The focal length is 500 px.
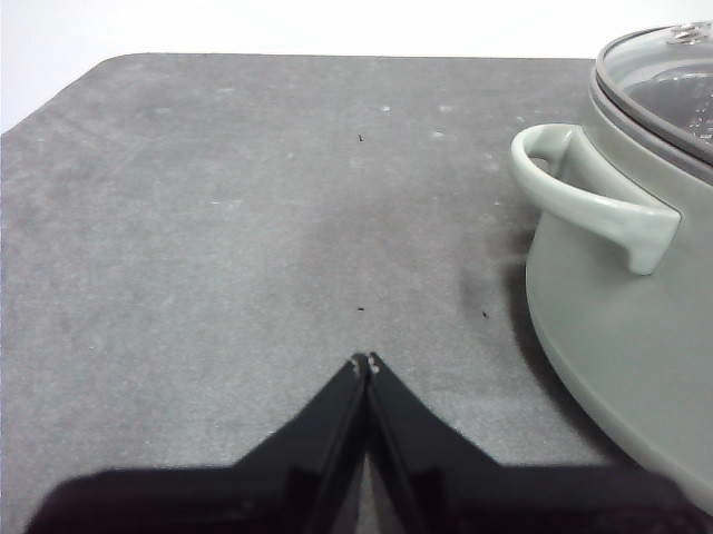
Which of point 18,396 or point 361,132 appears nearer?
point 18,396

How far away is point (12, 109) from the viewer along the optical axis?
29.75 inches

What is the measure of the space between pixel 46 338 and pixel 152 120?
313mm

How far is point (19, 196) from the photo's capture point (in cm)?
39.6

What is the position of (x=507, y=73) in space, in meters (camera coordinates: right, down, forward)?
(0.186, -0.254, 0.665)

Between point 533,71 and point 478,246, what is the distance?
42.3 cm

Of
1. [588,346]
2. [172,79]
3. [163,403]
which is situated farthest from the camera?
[172,79]

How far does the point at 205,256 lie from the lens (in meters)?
0.34

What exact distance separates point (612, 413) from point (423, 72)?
556 mm

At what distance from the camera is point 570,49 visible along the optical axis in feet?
2.42

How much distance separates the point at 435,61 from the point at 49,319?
1.926ft

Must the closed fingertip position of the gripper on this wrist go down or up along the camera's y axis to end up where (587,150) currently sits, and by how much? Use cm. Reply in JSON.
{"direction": "up", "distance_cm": 7.3}

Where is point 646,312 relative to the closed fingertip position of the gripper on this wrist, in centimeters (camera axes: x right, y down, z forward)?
(10.0, -1.1, 4.8)

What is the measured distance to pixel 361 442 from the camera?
11.5 cm

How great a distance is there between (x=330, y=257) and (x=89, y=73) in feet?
1.64

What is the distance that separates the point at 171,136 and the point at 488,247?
1.075ft

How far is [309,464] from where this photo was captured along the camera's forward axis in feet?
0.26

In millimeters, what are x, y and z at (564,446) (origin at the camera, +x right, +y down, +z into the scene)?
(91, 82, 233)

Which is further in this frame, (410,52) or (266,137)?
(410,52)

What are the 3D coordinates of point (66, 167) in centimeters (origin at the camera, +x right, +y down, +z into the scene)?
(-25.6, -8.6, 43.6)

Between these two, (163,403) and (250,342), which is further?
(250,342)

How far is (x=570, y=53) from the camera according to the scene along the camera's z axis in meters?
0.74

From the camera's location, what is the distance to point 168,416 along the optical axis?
0.24m

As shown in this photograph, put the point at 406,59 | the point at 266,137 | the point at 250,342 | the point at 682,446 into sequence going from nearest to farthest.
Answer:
1. the point at 682,446
2. the point at 250,342
3. the point at 266,137
4. the point at 406,59

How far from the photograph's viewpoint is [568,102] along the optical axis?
22.93 inches

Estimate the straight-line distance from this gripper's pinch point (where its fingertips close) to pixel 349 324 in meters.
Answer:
0.16

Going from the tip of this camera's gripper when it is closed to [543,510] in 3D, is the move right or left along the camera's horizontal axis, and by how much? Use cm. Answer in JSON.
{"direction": "right", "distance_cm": 1.8}
